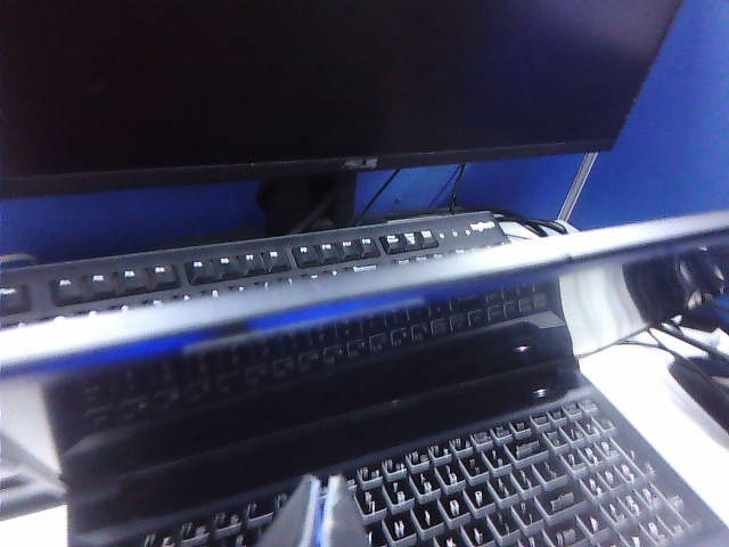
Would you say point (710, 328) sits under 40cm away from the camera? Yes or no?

No.

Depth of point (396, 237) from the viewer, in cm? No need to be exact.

About 47cm.

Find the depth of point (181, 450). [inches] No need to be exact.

About 11in.

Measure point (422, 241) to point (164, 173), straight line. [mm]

About 238mm.

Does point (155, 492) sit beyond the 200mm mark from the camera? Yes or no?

Yes.

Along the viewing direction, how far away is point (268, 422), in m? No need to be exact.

About 0.30m.

